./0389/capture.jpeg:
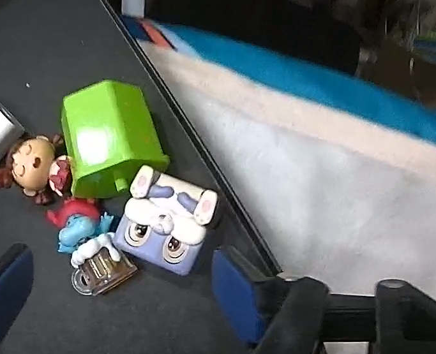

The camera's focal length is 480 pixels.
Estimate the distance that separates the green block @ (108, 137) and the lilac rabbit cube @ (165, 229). 5.4 centimeters
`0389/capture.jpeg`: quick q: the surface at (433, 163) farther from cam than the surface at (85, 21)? No
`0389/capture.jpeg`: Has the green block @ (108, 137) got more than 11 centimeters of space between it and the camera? Yes
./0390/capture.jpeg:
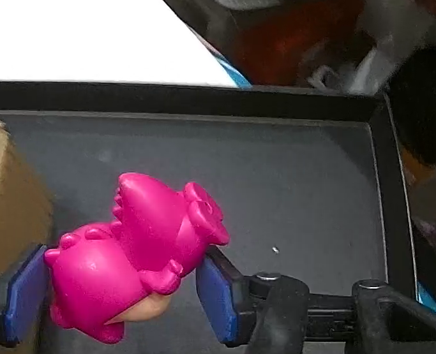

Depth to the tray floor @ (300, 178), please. 30.8 centimeters
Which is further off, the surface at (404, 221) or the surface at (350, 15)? The surface at (350, 15)
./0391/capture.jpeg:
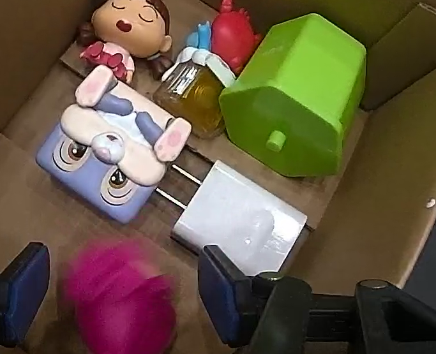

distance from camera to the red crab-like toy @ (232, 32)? 19.3 centimeters
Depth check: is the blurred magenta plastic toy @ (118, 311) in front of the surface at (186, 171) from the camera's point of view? Yes
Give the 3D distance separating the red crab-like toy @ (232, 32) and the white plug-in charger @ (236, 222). 7.8 centimeters
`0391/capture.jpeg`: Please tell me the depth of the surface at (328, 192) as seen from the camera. 21.3 centimeters
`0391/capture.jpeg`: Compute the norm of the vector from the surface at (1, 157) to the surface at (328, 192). 14.5 centimeters
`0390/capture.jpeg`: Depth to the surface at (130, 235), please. 12.4 centimeters
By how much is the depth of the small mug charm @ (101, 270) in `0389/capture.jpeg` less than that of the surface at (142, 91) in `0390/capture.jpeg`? 4.7 centimeters
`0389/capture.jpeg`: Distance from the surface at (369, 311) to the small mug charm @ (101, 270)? 18.7 centimeters
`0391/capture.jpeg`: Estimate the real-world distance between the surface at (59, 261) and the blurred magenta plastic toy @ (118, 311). 4.1 centimeters
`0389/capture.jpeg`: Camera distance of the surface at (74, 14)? 30.3 centimeters
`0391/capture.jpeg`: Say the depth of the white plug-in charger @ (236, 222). 18.8 centimeters
